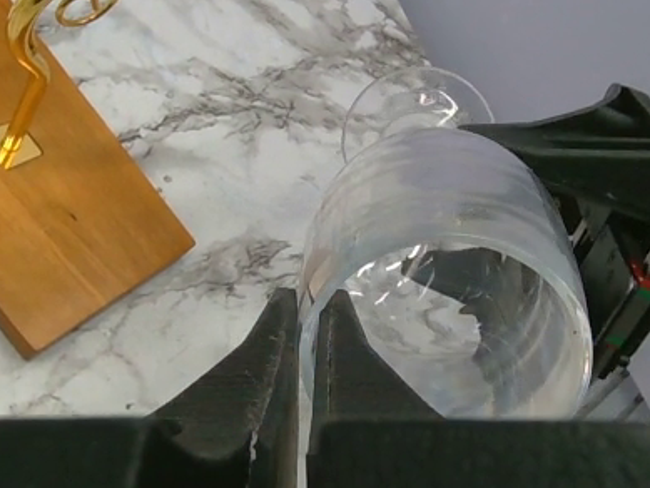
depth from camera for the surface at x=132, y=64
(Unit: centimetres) 47.3 centimetres
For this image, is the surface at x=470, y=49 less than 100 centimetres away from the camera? yes
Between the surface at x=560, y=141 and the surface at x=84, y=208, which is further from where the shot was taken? the surface at x=84, y=208
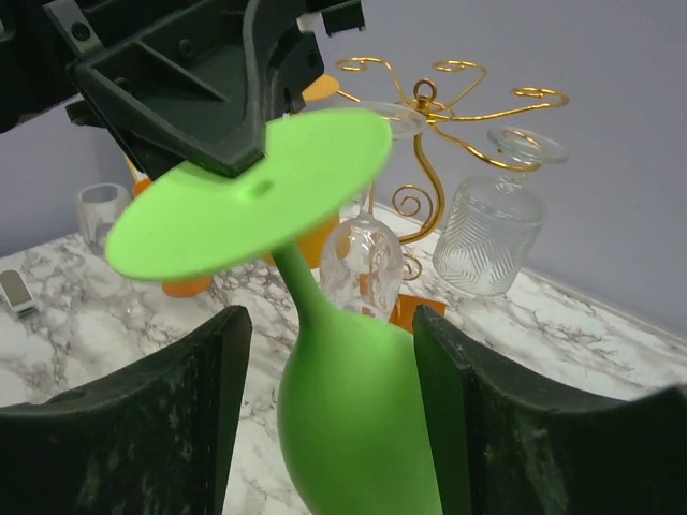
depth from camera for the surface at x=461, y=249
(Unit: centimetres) 31.7 centimetres
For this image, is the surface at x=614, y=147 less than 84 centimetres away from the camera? yes
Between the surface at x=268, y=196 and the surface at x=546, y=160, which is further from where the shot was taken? the surface at x=546, y=160
